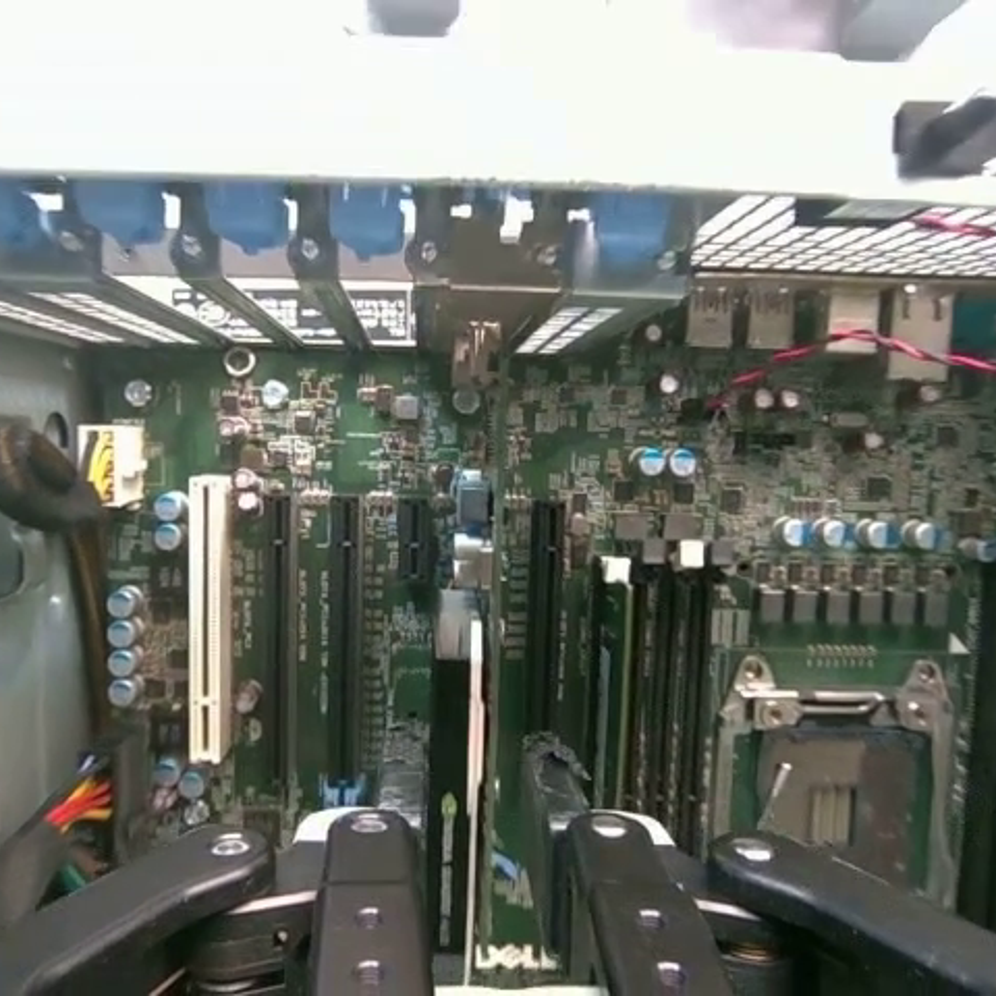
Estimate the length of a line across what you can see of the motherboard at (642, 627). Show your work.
Real size: about 27.4 cm
Opposite edges: (111, 687), (981, 590)
Apparent size = sqrt((981 - 111)^2 + (687 - 590)^2) = 875 px
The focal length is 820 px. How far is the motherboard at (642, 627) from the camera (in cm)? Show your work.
Depth = focal length * real size / apparent size = 820 * 27.4 / 875 = 25.7 cm
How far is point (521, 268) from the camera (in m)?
0.141
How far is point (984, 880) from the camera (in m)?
0.263
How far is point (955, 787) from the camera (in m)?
0.261
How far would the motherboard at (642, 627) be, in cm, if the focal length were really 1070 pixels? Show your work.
Depth = focal length * real size / apparent size = 1070 * 27.4 / 875 = 33.5 cm
